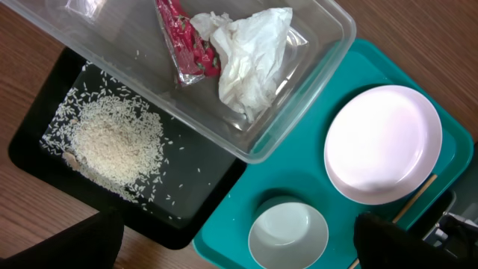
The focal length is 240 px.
the bowl at column 384, row 134 lateral offset from jaws (millimeters; use signs: + is right)	+228
axial distance tip to the bowl at column 384, row 134 (millimeters)	272
TCP to the black tray at column 33, row 161 along tool axis (millimeters)	222
the black tray at column 33, row 161 offset left or right (millimeters; count right as positive)	-296
